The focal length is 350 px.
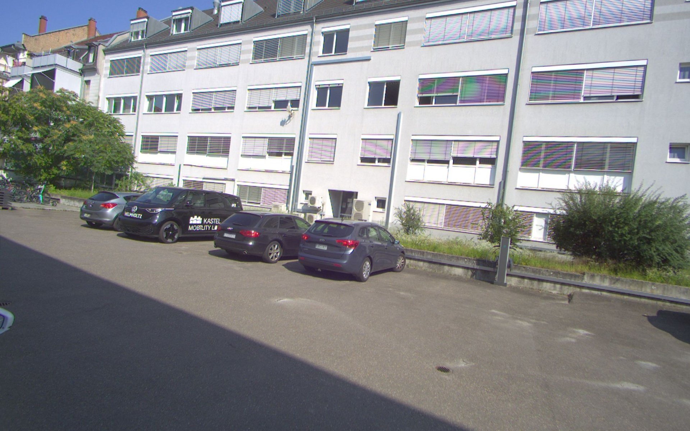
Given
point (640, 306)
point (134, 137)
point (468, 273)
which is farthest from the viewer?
point (134, 137)

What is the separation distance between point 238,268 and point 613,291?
34.1ft

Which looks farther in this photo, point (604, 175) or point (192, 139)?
point (192, 139)

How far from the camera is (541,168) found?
626 inches

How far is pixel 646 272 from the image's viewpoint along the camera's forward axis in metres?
10.4

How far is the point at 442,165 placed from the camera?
703 inches

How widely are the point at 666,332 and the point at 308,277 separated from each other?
761 cm

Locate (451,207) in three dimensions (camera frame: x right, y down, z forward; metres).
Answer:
(5.18, -0.83, 17.55)

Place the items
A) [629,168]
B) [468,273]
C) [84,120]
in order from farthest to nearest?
1. [84,120]
2. [629,168]
3. [468,273]

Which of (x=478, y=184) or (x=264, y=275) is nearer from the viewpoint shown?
(x=264, y=275)

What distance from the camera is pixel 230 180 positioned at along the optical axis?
23.8 metres

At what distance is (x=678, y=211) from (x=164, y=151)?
29.1 m

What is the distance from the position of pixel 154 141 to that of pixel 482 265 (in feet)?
93.0

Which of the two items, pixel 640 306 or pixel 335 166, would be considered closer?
pixel 640 306

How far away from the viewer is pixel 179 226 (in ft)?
39.7

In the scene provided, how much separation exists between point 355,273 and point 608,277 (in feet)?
24.5

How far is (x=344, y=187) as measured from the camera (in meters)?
20.0

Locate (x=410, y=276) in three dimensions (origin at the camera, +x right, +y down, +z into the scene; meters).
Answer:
(1.94, 1.49, 10.82)

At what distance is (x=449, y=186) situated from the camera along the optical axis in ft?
57.5

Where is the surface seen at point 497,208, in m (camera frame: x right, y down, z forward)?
(6.28, -0.67, 14.76)

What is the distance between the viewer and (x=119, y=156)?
24782 millimetres

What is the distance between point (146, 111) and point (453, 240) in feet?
85.2

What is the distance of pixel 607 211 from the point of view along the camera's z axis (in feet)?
36.5
